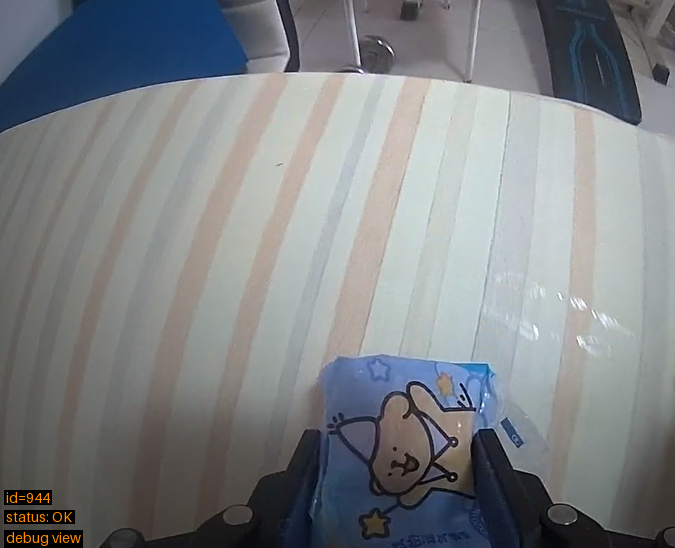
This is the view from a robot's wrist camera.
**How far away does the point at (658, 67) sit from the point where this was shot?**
~1138 mm

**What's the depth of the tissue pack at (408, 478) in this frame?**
~94 mm

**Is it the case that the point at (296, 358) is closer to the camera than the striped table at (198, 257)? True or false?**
true

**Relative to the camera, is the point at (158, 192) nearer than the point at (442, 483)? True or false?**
false

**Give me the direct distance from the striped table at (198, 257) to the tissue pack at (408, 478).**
~224 mm

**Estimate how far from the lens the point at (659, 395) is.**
~177 mm

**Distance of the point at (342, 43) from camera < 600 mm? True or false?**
false

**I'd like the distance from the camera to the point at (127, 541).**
~62 mm

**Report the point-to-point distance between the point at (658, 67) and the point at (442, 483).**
~1941 mm

